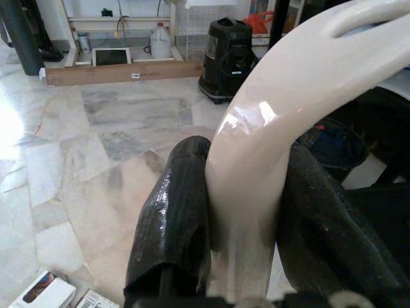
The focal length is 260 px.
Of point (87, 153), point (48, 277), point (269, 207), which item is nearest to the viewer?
point (269, 207)

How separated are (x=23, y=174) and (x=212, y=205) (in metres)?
1.19

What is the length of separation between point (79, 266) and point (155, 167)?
45.0 cm

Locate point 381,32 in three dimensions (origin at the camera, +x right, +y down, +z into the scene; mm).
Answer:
(55, -37, 81)

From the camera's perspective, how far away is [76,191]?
0.96 metres

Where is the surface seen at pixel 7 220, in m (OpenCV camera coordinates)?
(-0.661, 0.234, 0.860)

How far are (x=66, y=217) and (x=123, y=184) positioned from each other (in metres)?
0.22

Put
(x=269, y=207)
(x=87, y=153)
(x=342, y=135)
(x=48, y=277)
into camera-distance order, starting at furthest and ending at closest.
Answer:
(x=87, y=153)
(x=342, y=135)
(x=48, y=277)
(x=269, y=207)

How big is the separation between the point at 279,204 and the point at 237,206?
0.44 inches

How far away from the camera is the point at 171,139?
1226 millimetres

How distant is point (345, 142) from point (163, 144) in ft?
2.44

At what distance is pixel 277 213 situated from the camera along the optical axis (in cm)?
6.8

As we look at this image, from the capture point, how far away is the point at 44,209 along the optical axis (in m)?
0.90

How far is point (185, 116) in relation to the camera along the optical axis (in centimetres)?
137.9

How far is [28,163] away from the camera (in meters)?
1.05

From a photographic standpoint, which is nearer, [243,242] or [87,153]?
[243,242]

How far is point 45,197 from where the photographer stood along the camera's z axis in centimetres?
93.6

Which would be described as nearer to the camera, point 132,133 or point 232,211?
point 232,211

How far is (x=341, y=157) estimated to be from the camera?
0.85m

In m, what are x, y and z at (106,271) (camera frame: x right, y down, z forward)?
(-0.291, 0.355, 0.755)

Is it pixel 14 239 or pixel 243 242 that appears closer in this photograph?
pixel 243 242

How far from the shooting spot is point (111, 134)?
1.23 meters

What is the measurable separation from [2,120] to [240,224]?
1.56 metres
